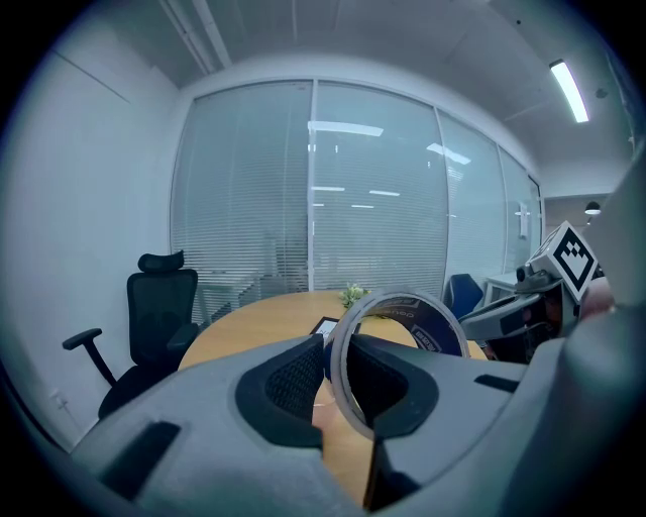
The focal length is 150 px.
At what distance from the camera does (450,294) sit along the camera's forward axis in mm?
989

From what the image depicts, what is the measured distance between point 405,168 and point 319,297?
1.050m

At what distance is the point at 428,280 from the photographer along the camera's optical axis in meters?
1.037

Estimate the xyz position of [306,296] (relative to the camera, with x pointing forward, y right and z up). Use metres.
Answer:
(0.857, -0.115, -0.213)

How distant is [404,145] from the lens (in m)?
0.889

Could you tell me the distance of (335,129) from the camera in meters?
0.841

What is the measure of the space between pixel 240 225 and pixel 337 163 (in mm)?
733

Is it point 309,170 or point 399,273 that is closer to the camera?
point 309,170

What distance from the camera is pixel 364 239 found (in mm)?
954

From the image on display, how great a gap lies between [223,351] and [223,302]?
0.706 metres

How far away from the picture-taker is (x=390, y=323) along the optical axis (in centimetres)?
55.7

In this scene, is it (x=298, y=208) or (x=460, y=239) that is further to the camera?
(x=460, y=239)

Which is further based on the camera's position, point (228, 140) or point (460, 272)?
point (460, 272)

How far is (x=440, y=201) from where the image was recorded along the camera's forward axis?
0.964 meters

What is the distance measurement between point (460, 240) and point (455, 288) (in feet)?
1.269

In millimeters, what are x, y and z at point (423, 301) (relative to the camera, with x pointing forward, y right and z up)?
(103, 74, -32)

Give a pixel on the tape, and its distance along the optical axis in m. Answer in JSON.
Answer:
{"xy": [430, 319], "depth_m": 0.107}

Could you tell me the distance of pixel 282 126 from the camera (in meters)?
0.814
